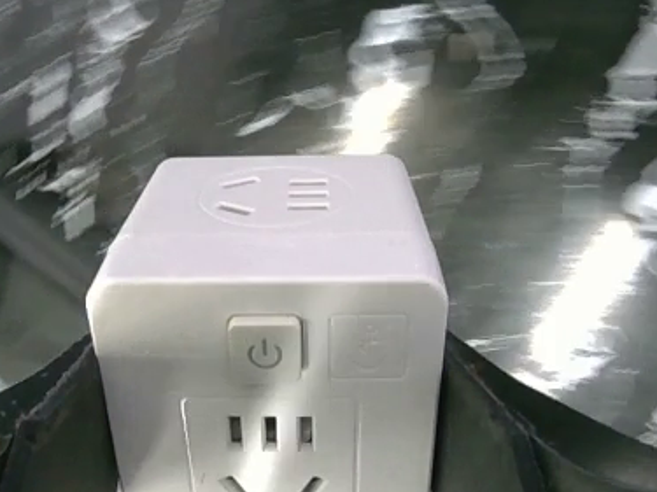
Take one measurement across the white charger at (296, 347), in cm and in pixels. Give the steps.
Physical size ≈ 5.8 cm
Edges: (95, 347), (442, 347)
Size in the image = 442 - 95 = 347 px
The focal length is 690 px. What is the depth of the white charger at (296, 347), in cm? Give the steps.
Distance from the camera = focal length · physical size / size in the image = 690 · 5.8 / 347 = 11.5 cm
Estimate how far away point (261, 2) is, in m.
0.32
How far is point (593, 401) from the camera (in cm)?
29.4
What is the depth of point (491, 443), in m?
0.10
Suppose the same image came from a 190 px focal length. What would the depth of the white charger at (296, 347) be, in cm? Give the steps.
Distance from the camera = focal length · physical size / size in the image = 190 · 5.8 / 347 = 3.2 cm
